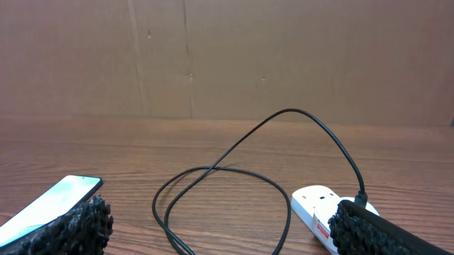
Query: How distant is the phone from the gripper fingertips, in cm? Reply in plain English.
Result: The phone lies roughly 38.1 cm from the fingertips.
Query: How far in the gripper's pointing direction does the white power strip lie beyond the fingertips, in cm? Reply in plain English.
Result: Only counting the approach direction, the white power strip is forward of the fingertip plane by 17.5 cm.
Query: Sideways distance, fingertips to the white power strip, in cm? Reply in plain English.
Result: Lining my fingers up with the white power strip takes a sideways move of 12.5 cm to the right.
